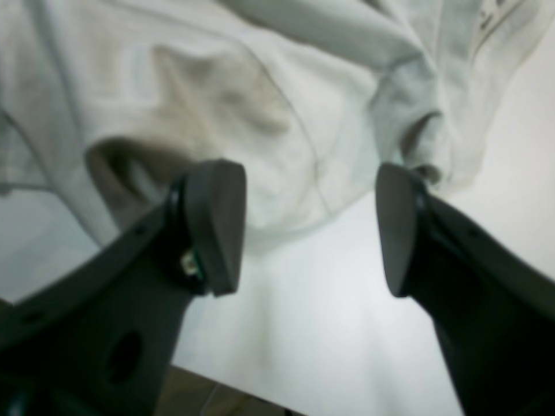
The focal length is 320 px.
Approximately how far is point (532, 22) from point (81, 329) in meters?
0.261

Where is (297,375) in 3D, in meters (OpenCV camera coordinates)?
(0.013, 0.108, 0.204)

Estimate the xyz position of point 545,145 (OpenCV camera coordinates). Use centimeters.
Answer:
(18.3, -4.3, 19.7)

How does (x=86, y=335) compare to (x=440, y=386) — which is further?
(x=440, y=386)

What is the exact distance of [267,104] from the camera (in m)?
0.156

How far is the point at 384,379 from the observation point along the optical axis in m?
0.216

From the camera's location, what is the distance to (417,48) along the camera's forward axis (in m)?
0.160

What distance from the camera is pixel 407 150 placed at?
172mm

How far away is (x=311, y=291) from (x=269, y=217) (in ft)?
0.182

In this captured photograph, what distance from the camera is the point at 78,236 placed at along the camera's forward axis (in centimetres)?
16.5

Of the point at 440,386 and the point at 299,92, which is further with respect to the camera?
the point at 440,386

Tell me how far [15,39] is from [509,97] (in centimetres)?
26.0

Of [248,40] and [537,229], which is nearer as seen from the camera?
[248,40]

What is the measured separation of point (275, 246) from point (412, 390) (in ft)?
0.511

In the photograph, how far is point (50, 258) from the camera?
0.167 m

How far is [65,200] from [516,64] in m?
0.263

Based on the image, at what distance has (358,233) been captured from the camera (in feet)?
0.622

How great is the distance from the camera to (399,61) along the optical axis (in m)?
0.165

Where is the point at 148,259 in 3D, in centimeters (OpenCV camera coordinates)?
(-2.9, 1.2, 7.6)

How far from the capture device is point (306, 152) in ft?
0.562

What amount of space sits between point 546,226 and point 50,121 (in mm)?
303

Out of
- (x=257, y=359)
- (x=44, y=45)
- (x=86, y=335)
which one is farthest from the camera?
(x=257, y=359)

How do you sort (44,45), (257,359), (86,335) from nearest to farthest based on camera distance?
(86,335), (44,45), (257,359)
